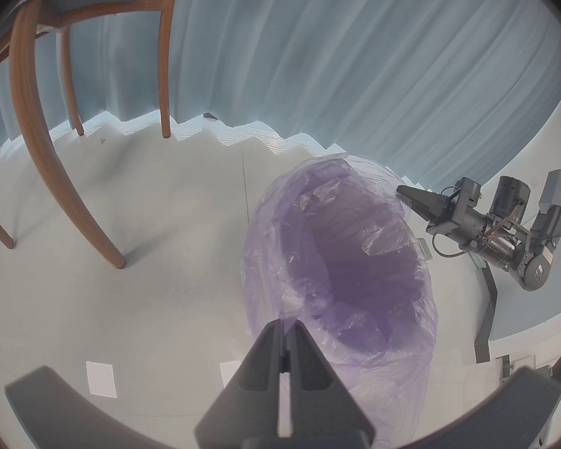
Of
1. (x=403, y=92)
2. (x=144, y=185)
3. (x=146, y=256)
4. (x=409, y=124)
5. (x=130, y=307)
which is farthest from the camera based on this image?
(x=409, y=124)

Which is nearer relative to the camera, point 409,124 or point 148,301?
point 148,301

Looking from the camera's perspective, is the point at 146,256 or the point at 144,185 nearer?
the point at 146,256

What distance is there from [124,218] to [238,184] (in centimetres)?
31.2

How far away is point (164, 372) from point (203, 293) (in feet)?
0.551

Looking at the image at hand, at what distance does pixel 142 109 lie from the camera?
0.449 meters

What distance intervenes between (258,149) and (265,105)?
0.184 metres

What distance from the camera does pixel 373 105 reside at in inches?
24.04

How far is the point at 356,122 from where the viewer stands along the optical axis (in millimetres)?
696

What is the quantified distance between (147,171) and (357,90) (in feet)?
2.466

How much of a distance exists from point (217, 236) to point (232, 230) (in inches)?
1.57

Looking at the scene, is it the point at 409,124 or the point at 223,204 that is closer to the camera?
the point at 223,204

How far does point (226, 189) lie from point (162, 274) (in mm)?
275

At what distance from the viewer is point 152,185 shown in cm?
39.6

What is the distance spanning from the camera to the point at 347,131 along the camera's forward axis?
744mm

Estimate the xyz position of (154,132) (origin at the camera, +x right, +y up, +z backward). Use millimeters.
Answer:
(-452, 335, -502)

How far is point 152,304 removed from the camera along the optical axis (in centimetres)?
26.4

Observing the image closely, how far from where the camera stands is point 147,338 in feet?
0.747

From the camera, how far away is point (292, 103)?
1.807ft

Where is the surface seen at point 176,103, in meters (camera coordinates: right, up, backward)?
(-0.341, 0.403, -0.454)

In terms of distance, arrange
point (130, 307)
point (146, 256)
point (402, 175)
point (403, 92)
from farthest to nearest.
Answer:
point (402, 175) > point (403, 92) > point (146, 256) > point (130, 307)

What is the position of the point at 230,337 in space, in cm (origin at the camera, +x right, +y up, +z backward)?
(-9.4, -21.1, -28.4)

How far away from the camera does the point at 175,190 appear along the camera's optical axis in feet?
1.354
